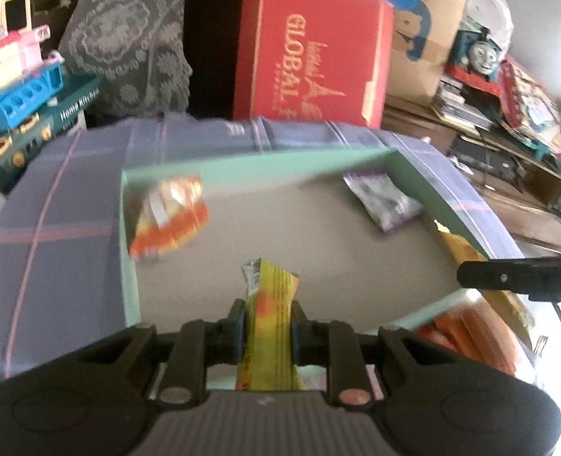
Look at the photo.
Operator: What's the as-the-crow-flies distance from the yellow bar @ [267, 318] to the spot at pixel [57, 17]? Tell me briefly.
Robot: roughly 124.8 cm
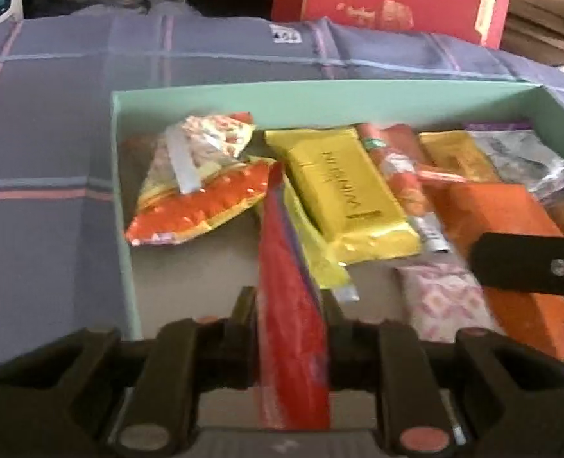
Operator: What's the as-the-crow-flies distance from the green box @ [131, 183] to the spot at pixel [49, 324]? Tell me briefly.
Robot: roughly 9.2 cm
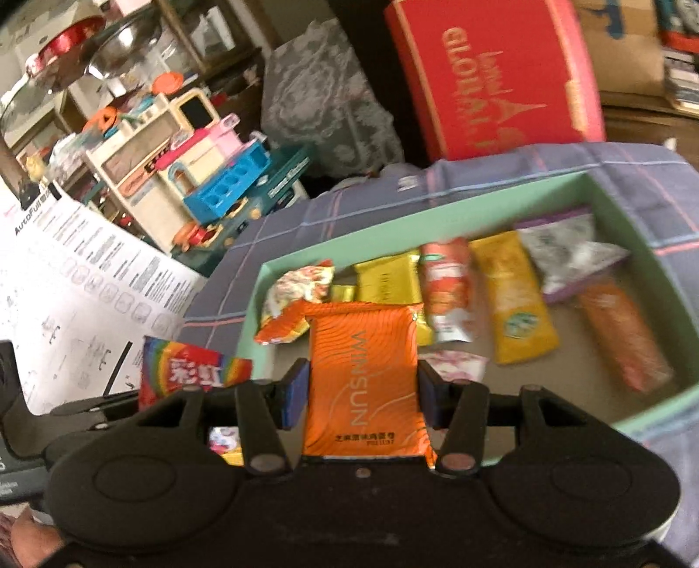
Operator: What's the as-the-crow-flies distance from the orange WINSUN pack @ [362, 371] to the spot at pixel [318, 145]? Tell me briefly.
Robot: roughly 101.4 cm
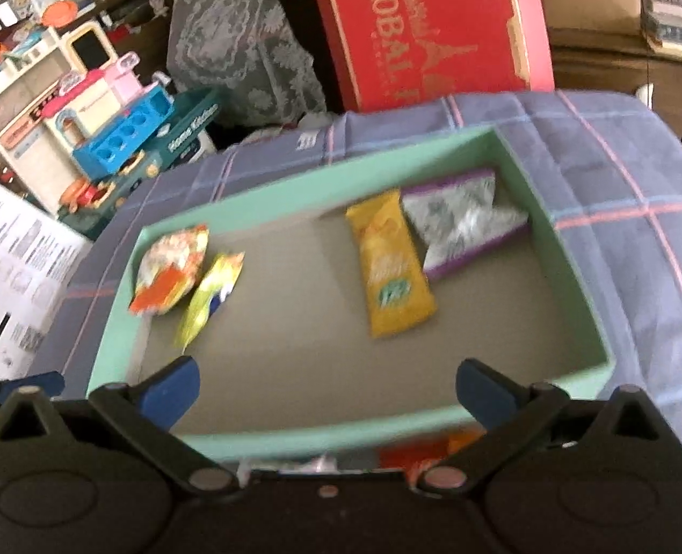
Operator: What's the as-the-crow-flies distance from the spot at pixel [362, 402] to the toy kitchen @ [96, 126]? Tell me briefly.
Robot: roughly 92.3 cm
